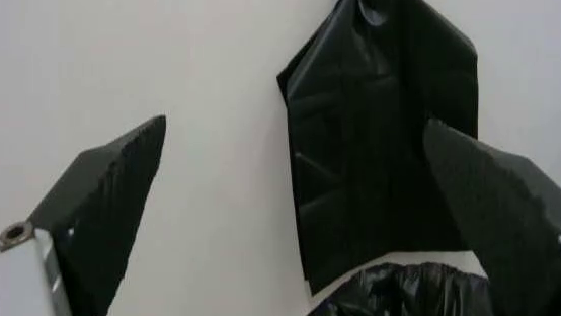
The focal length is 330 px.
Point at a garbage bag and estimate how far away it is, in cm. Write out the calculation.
Location: (384, 66)
Edge pixels: (287, 106), (476, 81)
Size in pixels = sqrt((476 - 287)^2 + (106 - 81)^2) = 191 px
Real size ≈ 29.8 cm
Distance = focal length * real size / size in pixels = 330 * 29.8 / 191 = 51.5 cm
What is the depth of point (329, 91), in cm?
49.6
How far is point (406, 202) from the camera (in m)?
0.548
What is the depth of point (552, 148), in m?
0.598
